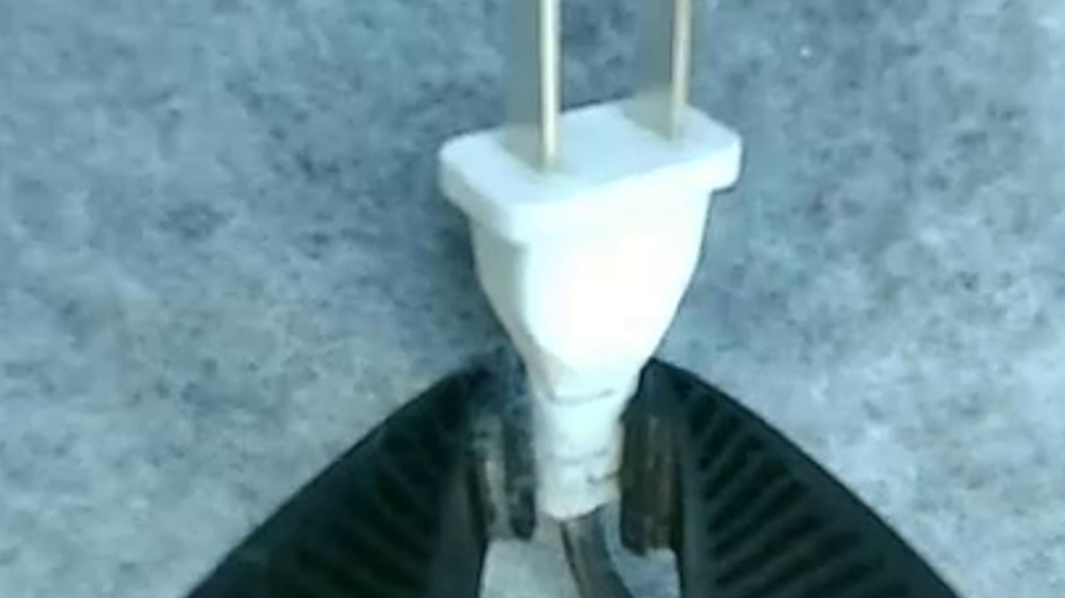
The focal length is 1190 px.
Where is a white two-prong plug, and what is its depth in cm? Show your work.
Position in the image: (581, 204)
Opposite edges: (478, 275), (709, 207)
Size in pixels = sqrt((709 - 478)^2 + (275 - 207)^2) = 241 px
True size: about 2.1 cm
Depth = focal length * true size / size in pixels = 1190 * 2.1 / 241 = 10.4 cm
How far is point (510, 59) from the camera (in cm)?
10.7
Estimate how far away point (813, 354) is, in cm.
11.9
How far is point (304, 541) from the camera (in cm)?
9.4
